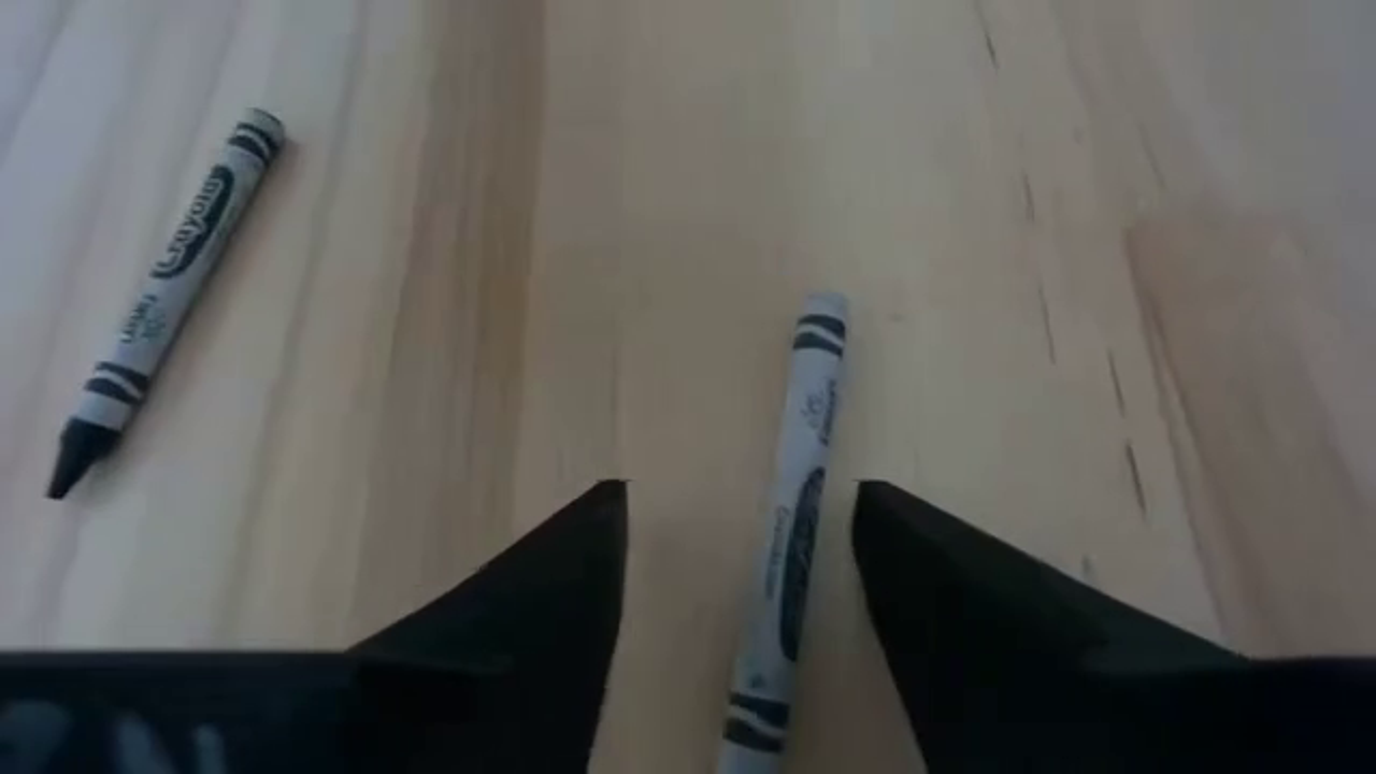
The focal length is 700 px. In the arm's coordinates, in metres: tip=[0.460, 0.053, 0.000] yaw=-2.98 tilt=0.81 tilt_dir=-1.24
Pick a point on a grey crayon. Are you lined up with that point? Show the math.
Grey crayon: at (785, 517)
Where the gripper would land, going straight down: (757, 515)
Error right in the image ≈ 0.005 m
Error up in the image ≈ -0.001 m
Image right, in the arm's axes = (cos(yaw), sin(yaw)) = (cos(-2.98), sin(-2.98)) = (-0.987, -0.161)
Image up, in the arm's axes = (-sin(yaw), cos(yaw)) = (0.161, -0.987)
Move = error right × image right + error up × image up = 0.005 × (-0.987, -0.161) + (-0.001) × (0.161, -0.987) = (-0.005, 0.000) m
Goal = tip + move = (0.460, 0.053) + (-0.005, 0.000) = (0.455, 0.053) m
Distance to move = √((-0.005)² + 0.000²) = 0.005 m
Lined up (within 0.02 m)? 0.005 < 0.02, so yes
